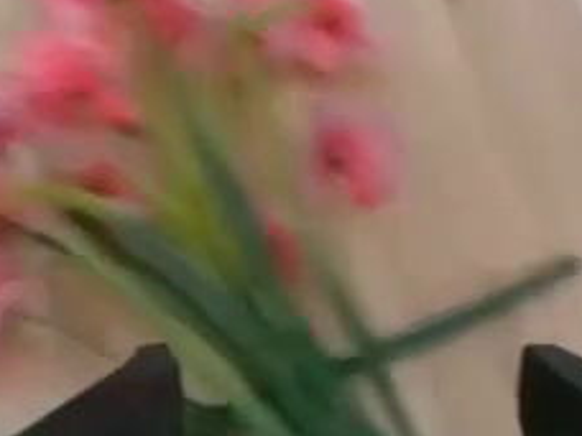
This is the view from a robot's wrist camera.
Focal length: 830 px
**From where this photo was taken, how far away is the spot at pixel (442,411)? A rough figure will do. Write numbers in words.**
twenty-one centimetres

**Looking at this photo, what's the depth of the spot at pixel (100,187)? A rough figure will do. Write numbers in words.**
twenty centimetres

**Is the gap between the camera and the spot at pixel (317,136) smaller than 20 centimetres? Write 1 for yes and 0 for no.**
0

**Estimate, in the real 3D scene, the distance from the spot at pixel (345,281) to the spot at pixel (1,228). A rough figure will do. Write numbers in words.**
nine centimetres

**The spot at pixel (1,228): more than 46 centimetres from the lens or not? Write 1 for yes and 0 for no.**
0

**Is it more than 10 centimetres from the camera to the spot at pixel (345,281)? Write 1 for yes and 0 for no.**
1

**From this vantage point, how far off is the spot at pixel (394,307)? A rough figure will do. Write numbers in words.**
twenty-two centimetres

